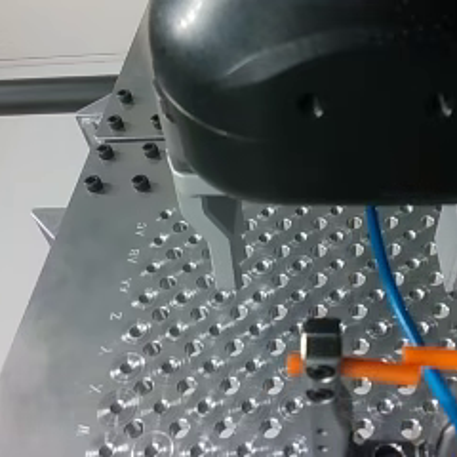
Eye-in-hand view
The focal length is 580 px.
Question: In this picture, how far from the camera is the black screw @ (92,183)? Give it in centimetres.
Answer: ~35.2 cm

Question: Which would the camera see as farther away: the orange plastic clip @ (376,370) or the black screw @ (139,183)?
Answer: The black screw

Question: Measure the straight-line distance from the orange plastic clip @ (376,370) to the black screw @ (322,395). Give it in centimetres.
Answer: ~1.0 cm

